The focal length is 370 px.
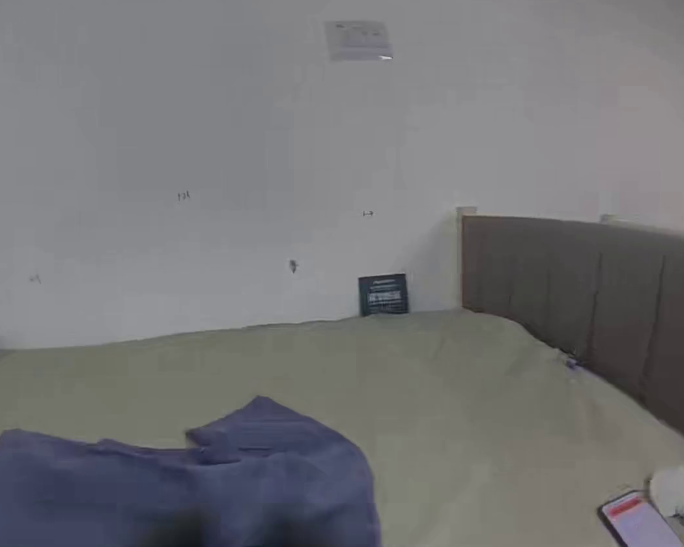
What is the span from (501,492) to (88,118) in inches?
59.10

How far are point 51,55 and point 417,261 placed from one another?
1583mm

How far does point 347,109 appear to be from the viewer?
1.216m

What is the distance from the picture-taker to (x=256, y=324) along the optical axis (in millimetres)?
1240

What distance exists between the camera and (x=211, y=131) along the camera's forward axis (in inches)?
44.64

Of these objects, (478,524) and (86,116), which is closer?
(478,524)

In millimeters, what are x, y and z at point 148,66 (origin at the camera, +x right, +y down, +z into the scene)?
(-609, -757, 1056)

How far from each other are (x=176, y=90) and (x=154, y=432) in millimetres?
1099

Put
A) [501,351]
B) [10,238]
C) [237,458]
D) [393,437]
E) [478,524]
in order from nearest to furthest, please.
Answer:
[478,524], [237,458], [393,437], [501,351], [10,238]

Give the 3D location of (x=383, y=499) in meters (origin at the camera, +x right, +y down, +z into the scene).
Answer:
(0.064, 0.266, 0.392)

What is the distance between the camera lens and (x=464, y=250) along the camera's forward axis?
49.71 inches

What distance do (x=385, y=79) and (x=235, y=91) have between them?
516mm

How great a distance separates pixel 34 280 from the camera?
1.055 metres

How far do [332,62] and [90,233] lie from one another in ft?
3.405

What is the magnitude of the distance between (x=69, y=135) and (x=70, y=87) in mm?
195

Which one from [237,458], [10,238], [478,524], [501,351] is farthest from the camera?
[10,238]

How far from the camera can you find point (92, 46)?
39.24 inches

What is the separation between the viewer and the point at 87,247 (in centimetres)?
108.9

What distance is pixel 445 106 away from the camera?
1.277 meters

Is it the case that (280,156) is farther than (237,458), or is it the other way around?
(280,156)

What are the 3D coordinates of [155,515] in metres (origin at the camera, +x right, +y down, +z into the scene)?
(-0.172, 0.236, 0.273)

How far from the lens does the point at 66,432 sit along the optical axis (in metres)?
0.482

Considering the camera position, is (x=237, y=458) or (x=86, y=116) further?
(x=86, y=116)
